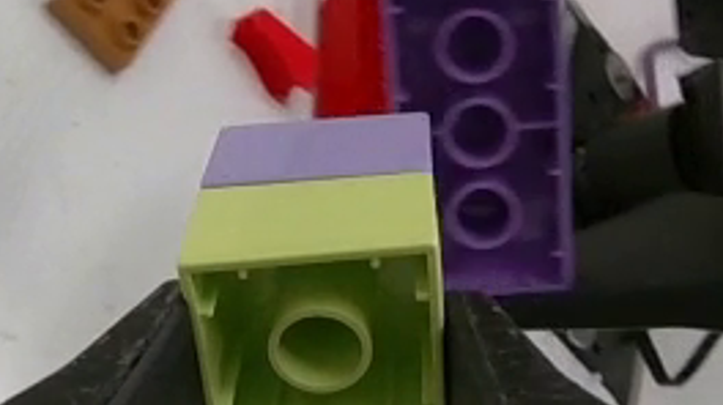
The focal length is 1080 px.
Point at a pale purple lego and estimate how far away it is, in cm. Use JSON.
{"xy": [319, 154], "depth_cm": 15.4}
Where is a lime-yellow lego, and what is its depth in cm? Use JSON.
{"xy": [313, 327], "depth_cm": 14.0}
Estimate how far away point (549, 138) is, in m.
0.194
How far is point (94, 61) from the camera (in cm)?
34.3
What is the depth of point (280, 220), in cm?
13.8
